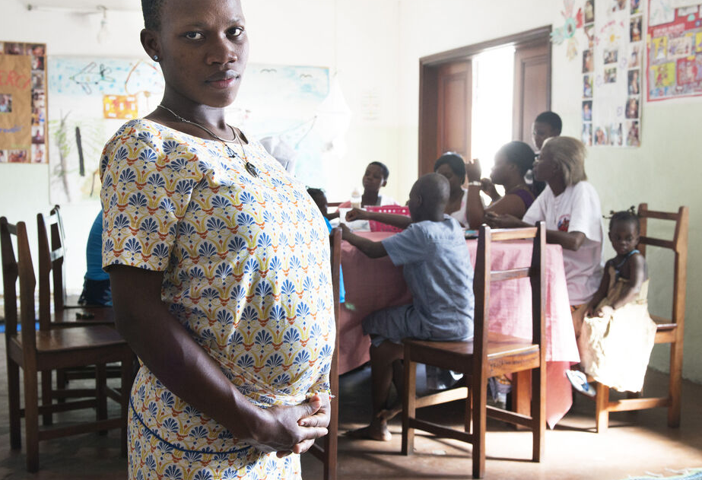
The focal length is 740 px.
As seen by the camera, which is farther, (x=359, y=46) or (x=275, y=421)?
(x=359, y=46)

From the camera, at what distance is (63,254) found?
11.3ft

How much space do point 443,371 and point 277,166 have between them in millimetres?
2521

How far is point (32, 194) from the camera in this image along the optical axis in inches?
241

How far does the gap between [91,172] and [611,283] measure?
4.56 m

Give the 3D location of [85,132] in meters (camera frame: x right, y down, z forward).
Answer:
(-2.23, -0.90, 6.17)

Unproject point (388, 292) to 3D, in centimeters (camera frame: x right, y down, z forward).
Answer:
(15, 21, 303)

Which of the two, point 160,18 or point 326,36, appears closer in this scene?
point 160,18

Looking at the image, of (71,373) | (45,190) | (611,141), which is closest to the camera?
(71,373)

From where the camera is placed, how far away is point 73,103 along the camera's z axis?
612cm

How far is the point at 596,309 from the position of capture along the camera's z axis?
10.5 ft

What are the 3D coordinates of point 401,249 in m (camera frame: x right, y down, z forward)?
(0.19, 0.04, 2.76)

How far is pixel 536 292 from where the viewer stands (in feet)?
9.03

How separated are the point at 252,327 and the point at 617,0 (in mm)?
4028

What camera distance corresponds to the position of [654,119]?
13.3 feet

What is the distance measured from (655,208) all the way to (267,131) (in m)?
3.59

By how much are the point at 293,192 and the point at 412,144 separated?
5978mm

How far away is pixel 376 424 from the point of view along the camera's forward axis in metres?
3.02

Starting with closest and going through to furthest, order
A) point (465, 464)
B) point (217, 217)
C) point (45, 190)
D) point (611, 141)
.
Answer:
point (217, 217) < point (465, 464) < point (611, 141) < point (45, 190)

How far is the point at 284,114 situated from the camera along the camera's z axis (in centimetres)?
665

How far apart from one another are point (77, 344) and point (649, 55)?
327 cm

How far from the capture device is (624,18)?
4.21m

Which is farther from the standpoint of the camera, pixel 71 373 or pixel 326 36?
pixel 326 36
